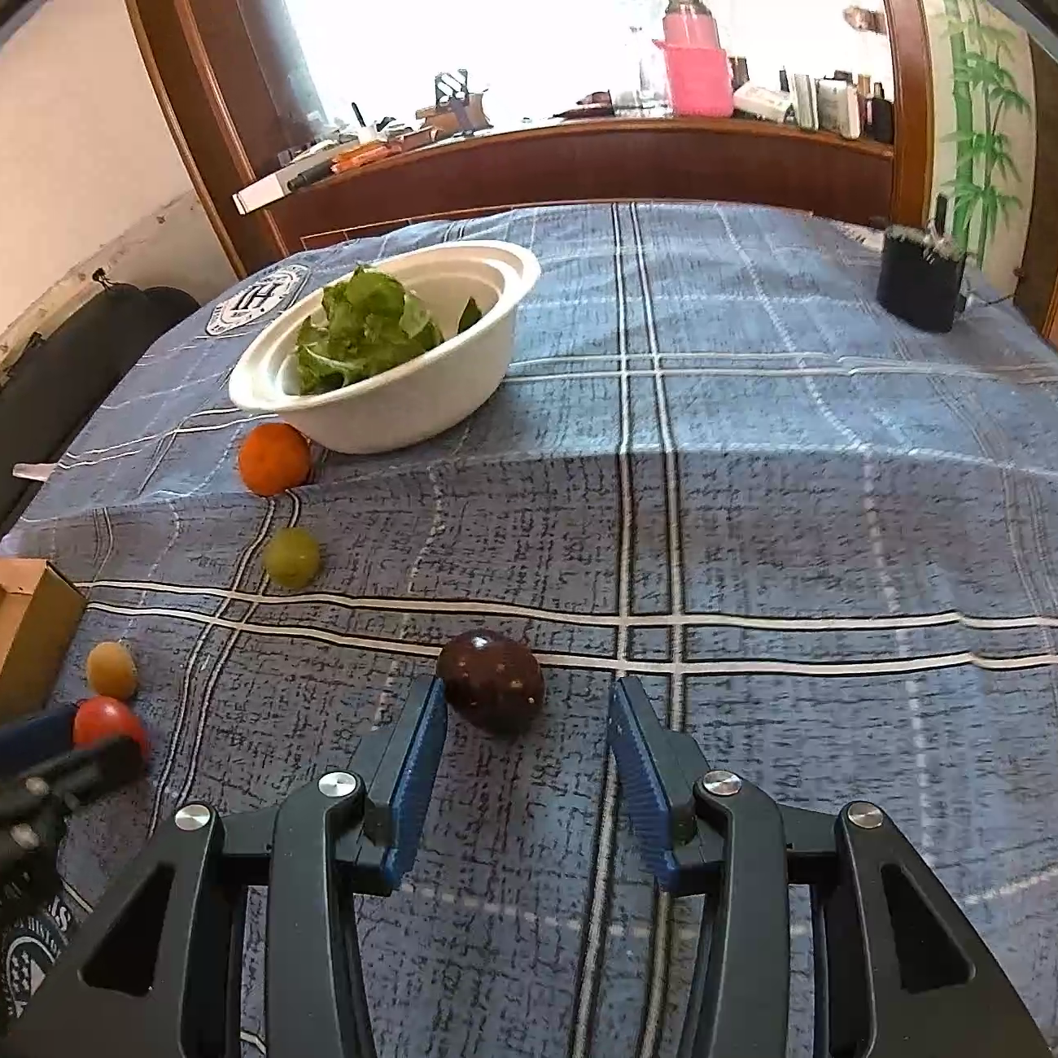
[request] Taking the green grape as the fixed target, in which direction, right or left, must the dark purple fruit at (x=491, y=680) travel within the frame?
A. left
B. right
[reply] A. left
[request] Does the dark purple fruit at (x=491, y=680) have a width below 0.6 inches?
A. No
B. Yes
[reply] A. No
